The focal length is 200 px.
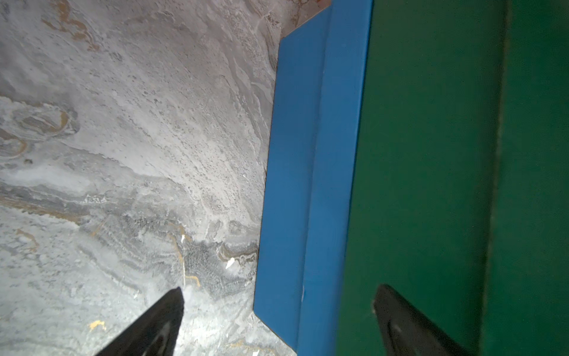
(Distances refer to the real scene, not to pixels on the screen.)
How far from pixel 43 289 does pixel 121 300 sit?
4.7cm

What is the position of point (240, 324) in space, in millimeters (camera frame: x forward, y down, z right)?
(238, 159, -47)

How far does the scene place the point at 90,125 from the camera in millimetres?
145

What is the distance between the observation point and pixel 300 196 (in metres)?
0.205

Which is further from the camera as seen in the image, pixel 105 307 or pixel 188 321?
pixel 188 321

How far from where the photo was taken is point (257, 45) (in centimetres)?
23.5

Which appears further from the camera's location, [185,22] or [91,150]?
[185,22]

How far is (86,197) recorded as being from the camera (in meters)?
0.145

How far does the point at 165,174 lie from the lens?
0.584ft

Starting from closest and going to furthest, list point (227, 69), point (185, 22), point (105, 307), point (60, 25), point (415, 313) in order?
point (415, 313) < point (60, 25) < point (105, 307) < point (185, 22) < point (227, 69)

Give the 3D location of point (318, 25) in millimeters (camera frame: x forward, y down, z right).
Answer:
(208, -152, 40)

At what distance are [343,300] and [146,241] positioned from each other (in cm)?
16.8

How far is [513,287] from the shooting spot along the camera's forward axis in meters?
0.085

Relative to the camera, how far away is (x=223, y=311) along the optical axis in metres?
0.222

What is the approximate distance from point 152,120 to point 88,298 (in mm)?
136

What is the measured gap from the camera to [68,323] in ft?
0.464

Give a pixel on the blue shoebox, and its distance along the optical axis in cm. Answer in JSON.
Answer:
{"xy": [308, 154], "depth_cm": 20.2}

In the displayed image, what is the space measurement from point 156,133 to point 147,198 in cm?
5.2
